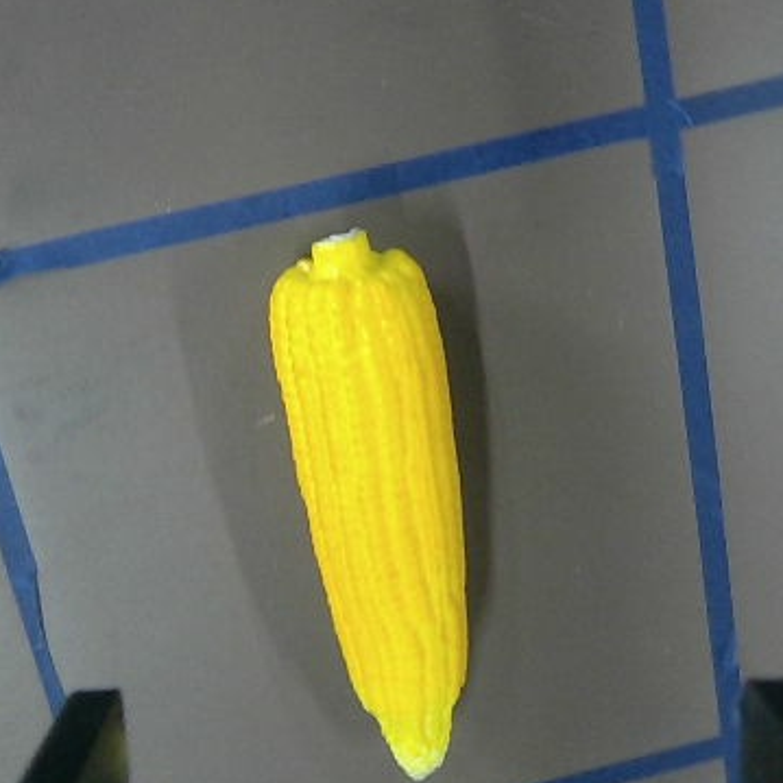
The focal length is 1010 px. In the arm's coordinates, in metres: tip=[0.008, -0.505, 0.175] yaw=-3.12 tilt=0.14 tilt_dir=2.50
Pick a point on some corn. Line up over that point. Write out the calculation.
Corn: pixel (369, 511)
Where the gripper would land: (344, 453)
Error right in the picture ~ 0.007 m
Error up in the picture ~ -0.019 m
Picture right, in the arm's axes = (cos(yaw), sin(yaw)) = (cos(-3.12), sin(-3.12)) = (-1.000, -0.022)
Picture up, in the arm's axes = (-sin(yaw), cos(yaw)) = (0.022, -1.000)
Move = error right * picture right + error up * picture up = 0.007 * (-1.000, -0.022) + (-0.019) * (0.022, -1.000) = (-0.007, 0.019) m
New position = tip + move = (0.008, -0.505) + (-0.007, 0.019) = (0.001, -0.486) m
Length of the move = sqrt((-0.007)**2 + 0.019**2) = 0.02025 m
Lined up before the move (within 0.02 m)? 0.02025 >= 0.02, so no
